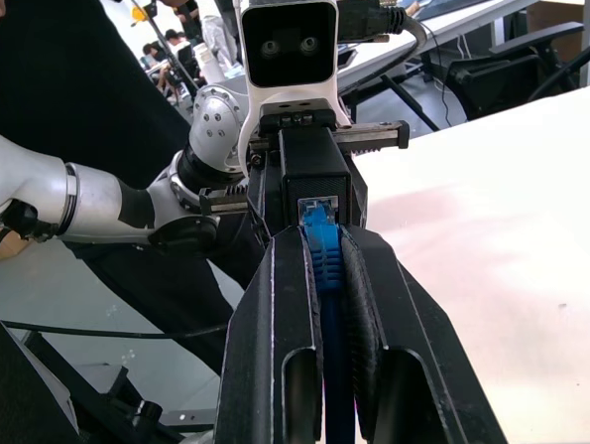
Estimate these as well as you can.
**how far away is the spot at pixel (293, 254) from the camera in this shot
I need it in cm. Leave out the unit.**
8.0

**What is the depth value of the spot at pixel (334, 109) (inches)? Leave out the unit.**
7.4

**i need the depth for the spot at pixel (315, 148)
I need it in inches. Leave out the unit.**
5.8

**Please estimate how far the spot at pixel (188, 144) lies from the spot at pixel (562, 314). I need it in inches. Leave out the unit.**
12.2

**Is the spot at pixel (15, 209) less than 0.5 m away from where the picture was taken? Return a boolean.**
true

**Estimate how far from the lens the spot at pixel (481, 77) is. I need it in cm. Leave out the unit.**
107.0

